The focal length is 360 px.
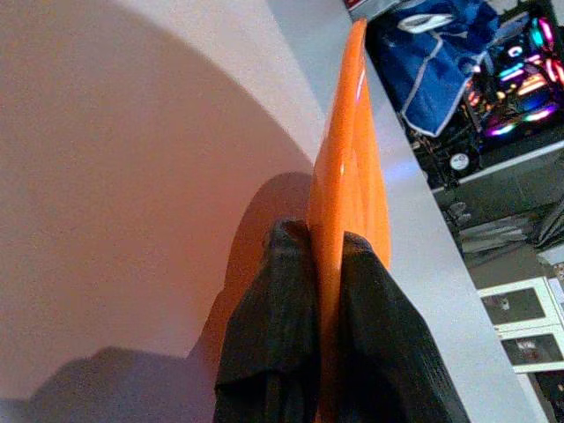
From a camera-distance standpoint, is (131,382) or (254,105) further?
(254,105)

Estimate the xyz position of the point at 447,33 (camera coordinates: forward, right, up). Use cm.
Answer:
(69.9, 32.0, 35.2)

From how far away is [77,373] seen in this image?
81mm

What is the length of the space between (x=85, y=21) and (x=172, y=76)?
37mm

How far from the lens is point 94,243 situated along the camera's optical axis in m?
0.096

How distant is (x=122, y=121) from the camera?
0.396ft

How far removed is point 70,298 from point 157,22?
0.129 meters

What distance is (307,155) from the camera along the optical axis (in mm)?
238

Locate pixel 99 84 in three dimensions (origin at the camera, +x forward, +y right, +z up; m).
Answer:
(0.119, -0.062, 0.043)

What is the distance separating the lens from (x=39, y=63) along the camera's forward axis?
0.105m

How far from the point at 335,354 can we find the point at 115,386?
0.056m

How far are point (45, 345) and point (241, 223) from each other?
8.3cm

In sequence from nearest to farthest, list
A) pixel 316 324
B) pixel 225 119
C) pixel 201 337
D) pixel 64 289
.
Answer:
pixel 316 324 < pixel 64 289 < pixel 201 337 < pixel 225 119

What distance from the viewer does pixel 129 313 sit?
0.095m

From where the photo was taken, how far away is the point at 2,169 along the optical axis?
0.086 meters

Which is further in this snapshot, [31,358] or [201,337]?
[201,337]

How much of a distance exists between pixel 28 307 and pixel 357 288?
0.072 meters

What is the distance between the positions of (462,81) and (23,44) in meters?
0.839

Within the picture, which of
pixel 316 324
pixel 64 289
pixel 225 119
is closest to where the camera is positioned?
pixel 316 324

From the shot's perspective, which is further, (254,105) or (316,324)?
(254,105)

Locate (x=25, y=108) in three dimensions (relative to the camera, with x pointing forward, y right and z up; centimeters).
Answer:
(9.6, -7.0, 2.8)

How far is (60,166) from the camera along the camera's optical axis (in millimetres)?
97

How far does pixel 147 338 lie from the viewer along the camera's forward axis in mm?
96
